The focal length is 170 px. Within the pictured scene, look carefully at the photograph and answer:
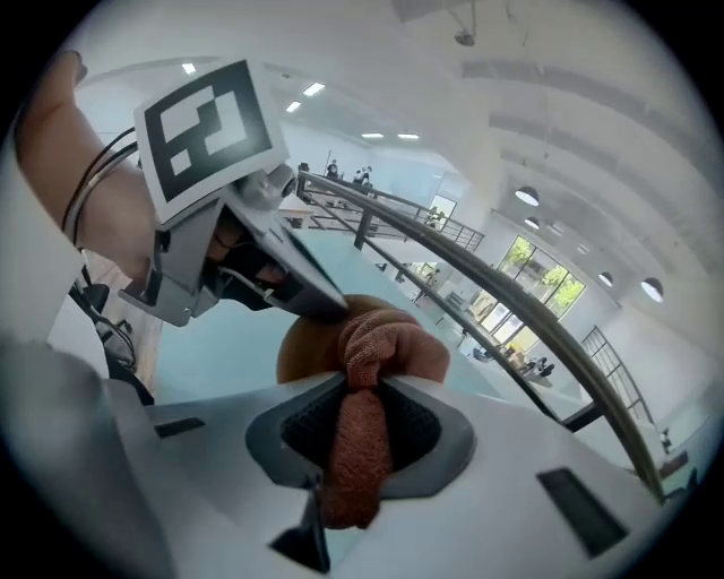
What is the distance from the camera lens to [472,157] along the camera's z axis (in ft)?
10.014

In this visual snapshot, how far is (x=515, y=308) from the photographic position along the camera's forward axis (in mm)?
457

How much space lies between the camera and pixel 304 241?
2.799 feet

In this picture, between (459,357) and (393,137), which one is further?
(393,137)

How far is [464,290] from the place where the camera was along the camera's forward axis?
6.889m

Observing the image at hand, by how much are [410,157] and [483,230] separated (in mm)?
4008

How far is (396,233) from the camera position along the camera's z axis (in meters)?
3.797

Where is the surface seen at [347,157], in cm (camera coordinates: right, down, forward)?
(-58.6, -495.6, 548.1)

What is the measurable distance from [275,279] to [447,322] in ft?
21.784

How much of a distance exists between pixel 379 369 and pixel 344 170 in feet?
24.357

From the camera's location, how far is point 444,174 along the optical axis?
434.0cm

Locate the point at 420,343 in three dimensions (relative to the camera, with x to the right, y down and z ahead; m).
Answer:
(0.037, 0.036, 0.107)

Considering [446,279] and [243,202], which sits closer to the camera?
[243,202]

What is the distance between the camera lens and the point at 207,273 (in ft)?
0.277

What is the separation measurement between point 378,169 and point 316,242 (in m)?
6.006

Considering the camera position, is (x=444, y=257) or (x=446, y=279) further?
(x=446, y=279)

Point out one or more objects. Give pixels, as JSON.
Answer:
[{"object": "rust-orange cloth", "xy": [365, 452]}]

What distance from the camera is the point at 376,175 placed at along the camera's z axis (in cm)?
540.2
